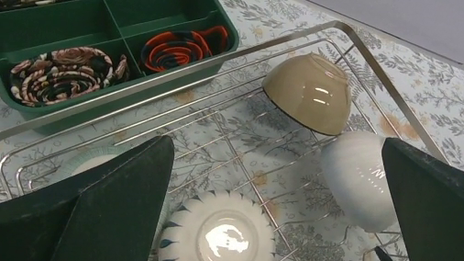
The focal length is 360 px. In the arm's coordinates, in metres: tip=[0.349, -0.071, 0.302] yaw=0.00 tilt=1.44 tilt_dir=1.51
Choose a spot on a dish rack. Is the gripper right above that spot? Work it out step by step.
Dish rack: at (236, 142)
Going straight down, the gripper lands at: (183, 238)
Gap right in the picture ≈ 0.060 m
Gap up in the picture ≈ 0.131 m
Picture right, in the arm's axes = (cos(yaw), sin(yaw)) = (cos(0.00), sin(0.00)) = (1.000, 0.000)
Picture up, in the arm's axes = (-sin(yaw), cos(yaw)) = (0.000, 1.000)
Move = gap right * picture right + gap up * picture up = 0.060 * (1.000, 0.000) + 0.131 * (0.000, 1.000) = (0.060, 0.131) m
New position = tip + move = (0.349, -0.071) + (0.060, 0.131) = (0.409, 0.060) m
Distance to move = sqrt(0.060^2 + 0.131^2) = 0.144 m
Lined up (within 0.02 m)? 0.144 >= 0.02, so no
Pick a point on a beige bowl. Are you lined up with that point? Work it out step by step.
Beige bowl: at (307, 85)
Going straight down, the gripper lands at: (183, 238)
Gap right in the picture ≈ 0.102 m
Gap up in the picture ≈ 0.156 m
Picture right, in the arm's axes = (cos(yaw), sin(yaw)) = (cos(0.00), sin(0.00)) = (1.000, 0.000)
Picture up, in the arm's axes = (-sin(yaw), cos(yaw)) = (0.000, 1.000)
Move = gap right * picture right + gap up * picture up = 0.102 * (1.000, 0.000) + 0.156 * (0.000, 1.000) = (0.102, 0.156) m
New position = tip + move = (0.349, -0.071) + (0.102, 0.156) = (0.451, 0.085) m
Distance to move = sqrt(0.102^2 + 0.156^2) = 0.186 m
Lined up (within 0.02 m)? 0.186 >= 0.02, so no
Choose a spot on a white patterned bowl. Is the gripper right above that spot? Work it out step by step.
White patterned bowl: at (352, 163)
Going straight down, the gripper lands at: (183, 238)
Gap right in the picture ≈ 0.155 m
Gap up in the picture ≈ 0.079 m
Picture right, in the arm's axes = (cos(yaw), sin(yaw)) = (cos(0.00), sin(0.00)) = (1.000, 0.000)
Picture up, in the arm's axes = (-sin(yaw), cos(yaw)) = (0.000, 1.000)
Move = gap right * picture right + gap up * picture up = 0.155 * (1.000, 0.000) + 0.079 * (0.000, 1.000) = (0.155, 0.079) m
New position = tip + move = (0.349, -0.071) + (0.155, 0.079) = (0.504, 0.008) m
Distance to move = sqrt(0.155^2 + 0.079^2) = 0.174 m
Lined up (within 0.02 m)? 0.174 >= 0.02, so no
